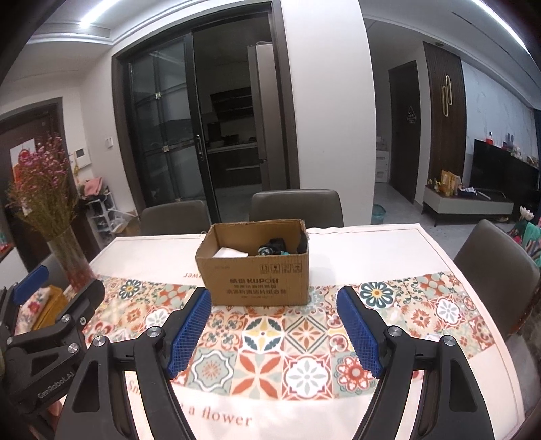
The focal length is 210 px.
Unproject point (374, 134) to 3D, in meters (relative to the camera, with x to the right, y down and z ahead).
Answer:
(0.740, -0.725, 1.276)

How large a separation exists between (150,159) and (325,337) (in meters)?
1.979

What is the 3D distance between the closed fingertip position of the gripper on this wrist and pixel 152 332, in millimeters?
79

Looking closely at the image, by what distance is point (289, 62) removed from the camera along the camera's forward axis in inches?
42.42

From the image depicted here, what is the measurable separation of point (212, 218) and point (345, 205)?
1165 mm

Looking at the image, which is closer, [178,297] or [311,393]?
[311,393]

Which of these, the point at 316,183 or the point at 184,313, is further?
the point at 316,183

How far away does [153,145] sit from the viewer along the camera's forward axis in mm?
1545

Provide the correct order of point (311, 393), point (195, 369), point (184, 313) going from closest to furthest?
point (184, 313)
point (311, 393)
point (195, 369)

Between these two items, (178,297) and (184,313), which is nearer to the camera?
(184,313)

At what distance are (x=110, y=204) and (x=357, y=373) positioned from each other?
7.693ft

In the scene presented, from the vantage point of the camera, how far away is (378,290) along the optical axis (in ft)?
1.543

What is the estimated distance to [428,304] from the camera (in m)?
0.393

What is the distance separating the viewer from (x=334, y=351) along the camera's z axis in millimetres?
353

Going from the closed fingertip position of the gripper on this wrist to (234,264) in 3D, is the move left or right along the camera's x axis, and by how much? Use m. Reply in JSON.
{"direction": "left", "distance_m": 0.080}

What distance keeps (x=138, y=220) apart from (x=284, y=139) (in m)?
1.600

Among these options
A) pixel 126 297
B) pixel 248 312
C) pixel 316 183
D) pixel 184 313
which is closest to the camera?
pixel 184 313

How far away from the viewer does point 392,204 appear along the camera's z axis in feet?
8.565

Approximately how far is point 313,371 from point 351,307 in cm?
31.2

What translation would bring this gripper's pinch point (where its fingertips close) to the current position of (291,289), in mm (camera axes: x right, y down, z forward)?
(38, 83, 307)

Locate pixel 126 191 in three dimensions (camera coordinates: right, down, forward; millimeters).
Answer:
(-1449, -413, 1657)

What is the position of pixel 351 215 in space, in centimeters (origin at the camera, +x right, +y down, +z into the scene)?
(64.4, -14.4, 163.6)

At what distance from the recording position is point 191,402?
0.267 metres

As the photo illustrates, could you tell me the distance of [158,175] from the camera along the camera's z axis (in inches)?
67.37

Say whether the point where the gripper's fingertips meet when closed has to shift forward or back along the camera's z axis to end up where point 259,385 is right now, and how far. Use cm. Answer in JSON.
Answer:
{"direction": "forward", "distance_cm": 17.7}

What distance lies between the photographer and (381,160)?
3.182m

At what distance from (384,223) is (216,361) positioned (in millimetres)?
2346
